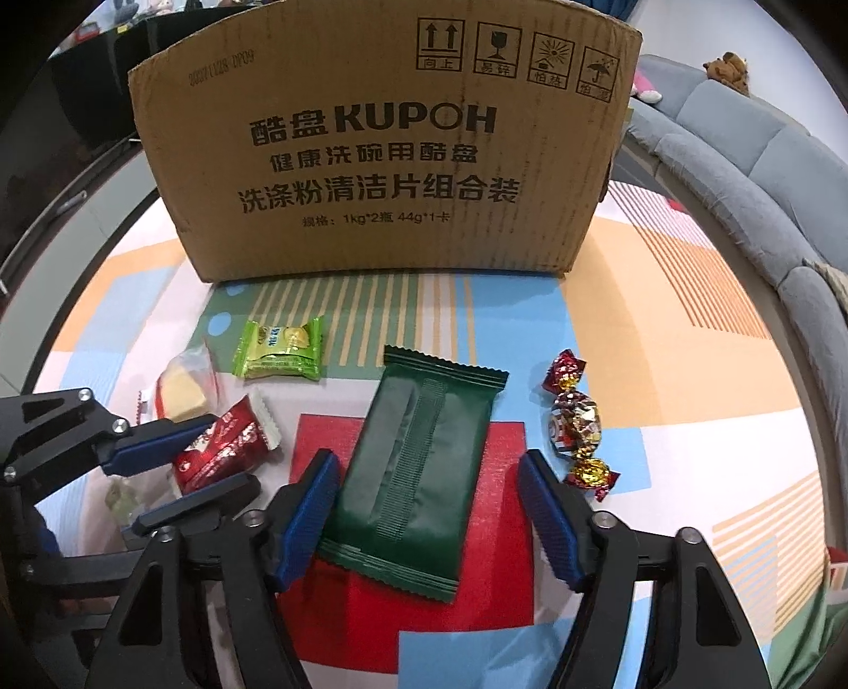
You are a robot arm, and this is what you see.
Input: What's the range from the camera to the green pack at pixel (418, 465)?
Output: 11.4 cm.
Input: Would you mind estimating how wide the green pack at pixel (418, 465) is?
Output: 4.6 cm.
